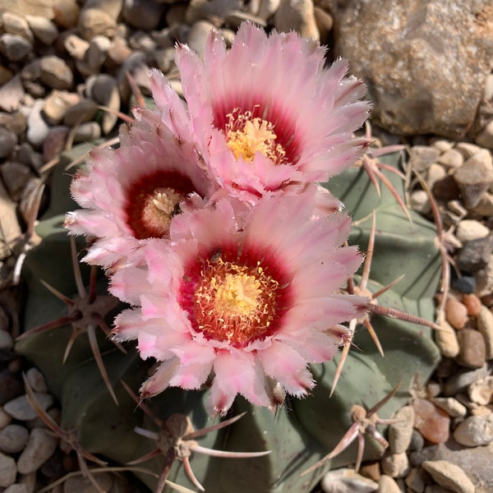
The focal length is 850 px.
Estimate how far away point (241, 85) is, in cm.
23.0
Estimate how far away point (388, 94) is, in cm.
38.7
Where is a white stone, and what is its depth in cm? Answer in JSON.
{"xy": [401, 430], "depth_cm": 33.0}
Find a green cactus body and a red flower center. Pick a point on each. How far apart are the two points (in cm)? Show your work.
Green cactus body: at (256, 426), depth ≈ 27.7 cm
Red flower center: at (233, 297), depth ≈ 23.3 cm
Difference across the image ≈ 4.5 cm
Depth difference = 27.7 - 23.3 = 4.4 cm
Distance = √(difference across the image² + depth difference²) = √(4.5² + 4.4²) = 6.3 cm
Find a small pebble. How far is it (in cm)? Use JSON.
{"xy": [37, 450], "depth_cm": 33.6}
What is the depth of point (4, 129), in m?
0.390
